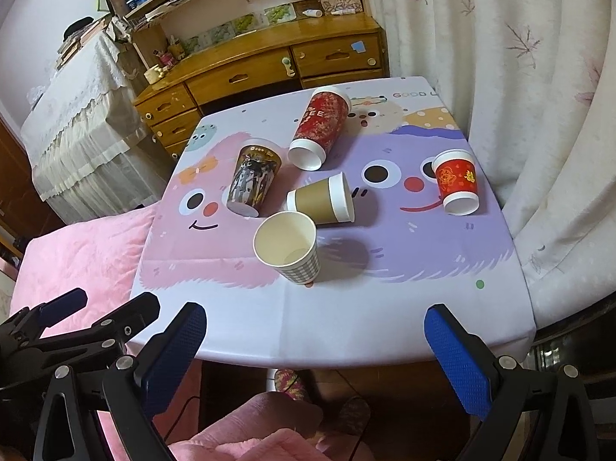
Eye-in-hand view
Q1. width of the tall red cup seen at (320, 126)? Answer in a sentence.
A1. The physical width of the tall red cup seen at (320, 126) comes out to 7.4 centimetres.

